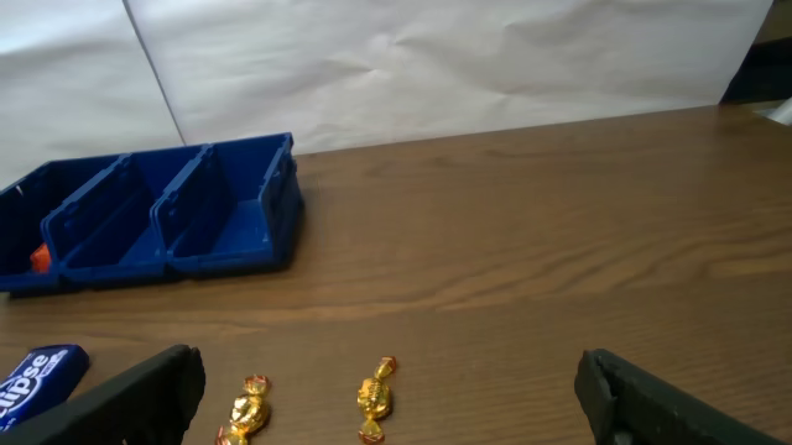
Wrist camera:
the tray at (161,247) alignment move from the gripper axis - left by 8.3 inches and down by 4.4 inches
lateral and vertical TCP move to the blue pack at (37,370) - left by 10.0 inches and down by 5.9 inches
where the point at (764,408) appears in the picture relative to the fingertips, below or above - below
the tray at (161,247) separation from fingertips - 13.0 inches
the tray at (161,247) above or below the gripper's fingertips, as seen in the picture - above
